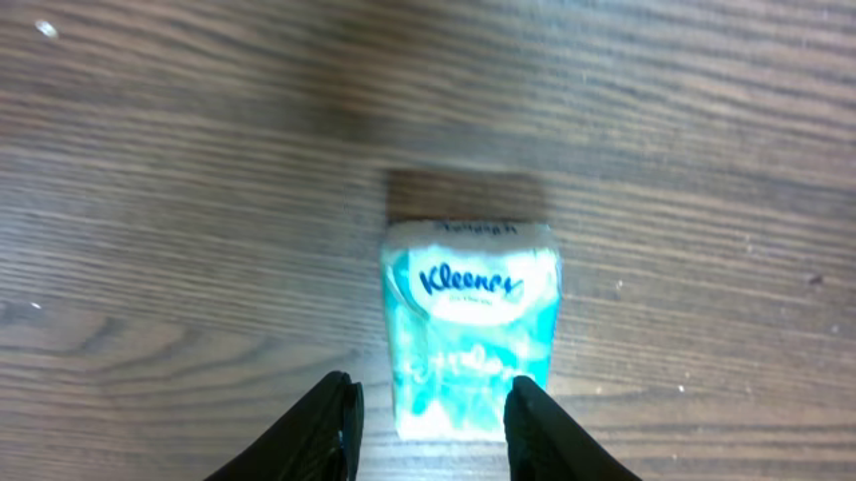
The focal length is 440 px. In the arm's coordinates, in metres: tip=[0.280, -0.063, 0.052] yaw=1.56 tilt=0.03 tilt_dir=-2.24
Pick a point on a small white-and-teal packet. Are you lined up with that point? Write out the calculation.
Small white-and-teal packet: at (471, 271)
Going straight down, the gripper lands at: (429, 308)
Offset right in the image ≈ 0.012 m
Offset up in the image ≈ 0.011 m
Image right, in the arm's axes = (cos(yaw), sin(yaw)) = (cos(1.56), sin(1.56)) = (0.011, 1.000)
Image up, in the arm's axes = (-sin(yaw), cos(yaw)) = (-1.000, 0.011)
Move = offset right × image right + offset up × image up = 0.012 × (0.011, 1.000) + 0.011 × (-1.000, 0.011) = (-0.011, 0.012) m
New position = tip + move = (0.280, -0.063) + (-0.011, 0.012) = (0.269, -0.051) m
Distance to move = √((-0.011)² + 0.012²) = 0.016 m
Lined up (within 0.02 m)? 0.016 < 0.02, so yes
